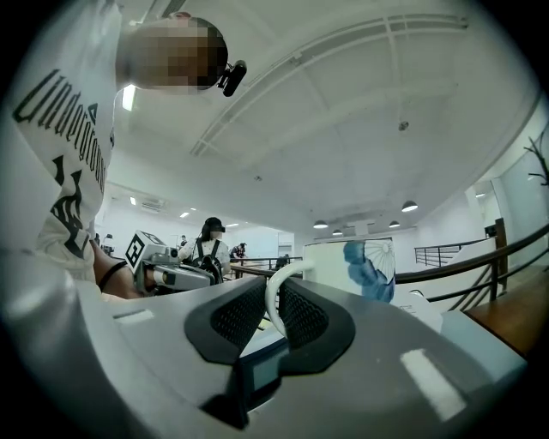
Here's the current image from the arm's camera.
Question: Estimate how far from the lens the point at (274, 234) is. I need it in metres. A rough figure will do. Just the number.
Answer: 6.3

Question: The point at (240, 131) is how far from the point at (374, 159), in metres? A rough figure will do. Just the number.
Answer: 3.7

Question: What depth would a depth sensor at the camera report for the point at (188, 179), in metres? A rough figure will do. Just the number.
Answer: 2.8

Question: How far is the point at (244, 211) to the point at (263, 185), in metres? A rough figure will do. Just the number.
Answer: 1.1

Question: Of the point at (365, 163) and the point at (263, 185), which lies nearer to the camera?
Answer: point at (365, 163)

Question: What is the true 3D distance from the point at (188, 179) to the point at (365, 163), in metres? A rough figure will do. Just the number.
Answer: 5.0

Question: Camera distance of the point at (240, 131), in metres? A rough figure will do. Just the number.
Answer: 2.5

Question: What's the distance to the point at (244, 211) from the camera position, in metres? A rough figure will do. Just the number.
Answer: 4.1

